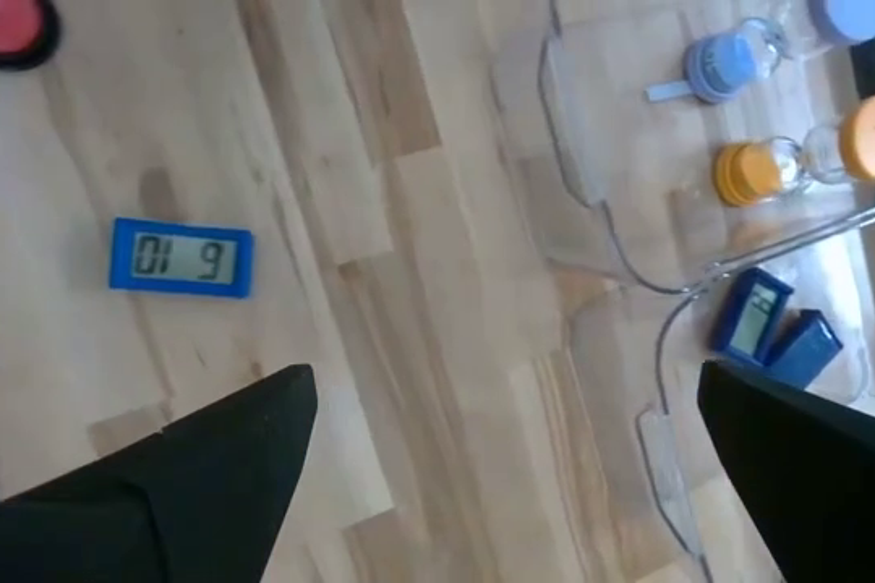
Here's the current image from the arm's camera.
Operator: Imagine looking back at the camera from the far side of the scene. Would the top cap @ (849, 25) be on your right or left compared to the blue clock @ (175, 258)?
Robot: Left
Operator: After a vertical flip (top swapped with bottom), which half of the image would the top cap @ (849, 25) be in, right or left?
Robot: Right
